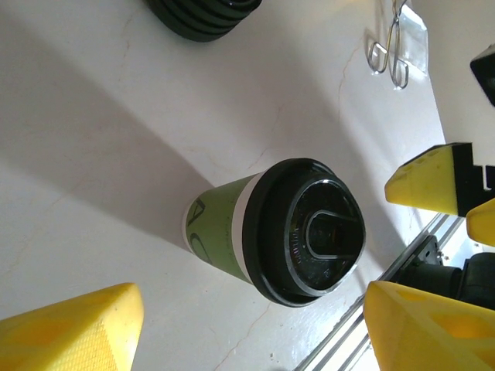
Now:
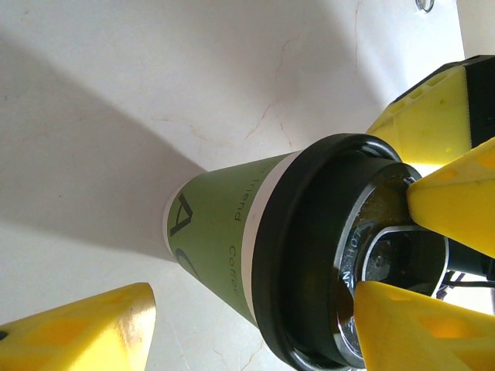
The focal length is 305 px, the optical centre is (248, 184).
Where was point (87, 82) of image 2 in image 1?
[146, 121]
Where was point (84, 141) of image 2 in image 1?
[139, 158]
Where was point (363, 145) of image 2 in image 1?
[312, 166]
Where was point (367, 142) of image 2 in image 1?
[314, 164]
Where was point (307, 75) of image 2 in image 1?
[298, 129]
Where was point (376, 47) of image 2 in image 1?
[356, 112]
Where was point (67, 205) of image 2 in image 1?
[123, 198]
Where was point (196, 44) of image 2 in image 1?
[218, 102]
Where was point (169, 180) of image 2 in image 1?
[190, 191]
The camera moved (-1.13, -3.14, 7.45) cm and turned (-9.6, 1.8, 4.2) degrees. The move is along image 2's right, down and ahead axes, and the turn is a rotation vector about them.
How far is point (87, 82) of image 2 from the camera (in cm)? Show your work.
In image 1: (146, 121)
Lens distortion: small
Without the rotation = (146, 121) rotated by (9.6, -1.8, -4.2) degrees = (123, 73)
Parallax in x = 123 - 87 = 36 px
Pixels from centre = 123 - 248 = -125 px
Depth = (focal length * move right - pixels from centre * move ahead) / parallax = (305 * (-1.13) - (-125) * 7.45) / 36 = (-344.65 - (-931.25)) / 36 = 586.6 / 36 = 16.3 cm
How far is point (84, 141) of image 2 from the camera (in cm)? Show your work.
In image 1: (139, 158)
Lens distortion: small
Without the rotation = (139, 158) rotated by (9.6, -1.8, -4.2) degrees = (121, 114)
Parallax in x = 121 - 84 = 37 px
Pixels from centre = 121 - 248 = -127 px
Depth = (focal length * move right - pixels from centre * move ahead) / parallax = (305 * (-1.13) - (-127) * 7.45) / 37 = (-344.65 - (-946.15)) / 37 = 601.5 / 37 = 16.3 cm
